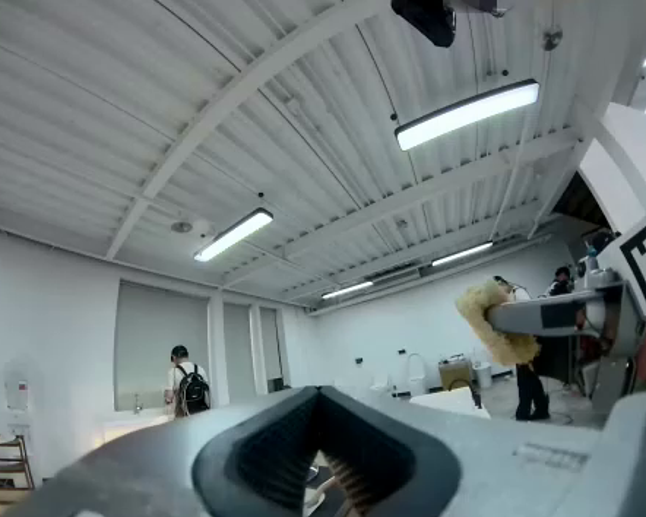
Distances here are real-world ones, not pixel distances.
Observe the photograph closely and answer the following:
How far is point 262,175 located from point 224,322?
9.181 ft

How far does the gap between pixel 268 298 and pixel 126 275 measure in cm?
273.8

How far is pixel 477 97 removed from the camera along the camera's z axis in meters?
1.09

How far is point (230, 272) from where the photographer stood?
3.43 meters

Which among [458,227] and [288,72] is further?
[458,227]

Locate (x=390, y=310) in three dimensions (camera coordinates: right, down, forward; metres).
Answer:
(1.494, 1.123, 4.643)

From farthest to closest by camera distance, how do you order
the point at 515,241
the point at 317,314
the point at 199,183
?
1. the point at 317,314
2. the point at 515,241
3. the point at 199,183

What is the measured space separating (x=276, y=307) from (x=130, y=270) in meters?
2.96

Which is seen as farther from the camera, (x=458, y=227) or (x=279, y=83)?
(x=458, y=227)

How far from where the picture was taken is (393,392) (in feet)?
13.27

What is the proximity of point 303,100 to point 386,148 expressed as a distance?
2.750 ft

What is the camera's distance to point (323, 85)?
48.53 inches

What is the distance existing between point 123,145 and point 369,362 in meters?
5.26

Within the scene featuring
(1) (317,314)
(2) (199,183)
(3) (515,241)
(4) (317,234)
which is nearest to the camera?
(2) (199,183)

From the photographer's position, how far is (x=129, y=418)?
1.49m

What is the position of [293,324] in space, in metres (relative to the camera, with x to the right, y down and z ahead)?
(-0.683, 1.532, 4.880)

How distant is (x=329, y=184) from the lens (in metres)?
2.10

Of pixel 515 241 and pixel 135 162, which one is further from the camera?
pixel 515 241

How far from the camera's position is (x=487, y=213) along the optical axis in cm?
302.8

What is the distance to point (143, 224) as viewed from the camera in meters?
1.96

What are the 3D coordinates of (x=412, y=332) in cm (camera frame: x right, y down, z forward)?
(189.9, 152.6, 431.2)

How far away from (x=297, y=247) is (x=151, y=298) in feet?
7.30

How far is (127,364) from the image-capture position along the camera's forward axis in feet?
6.40
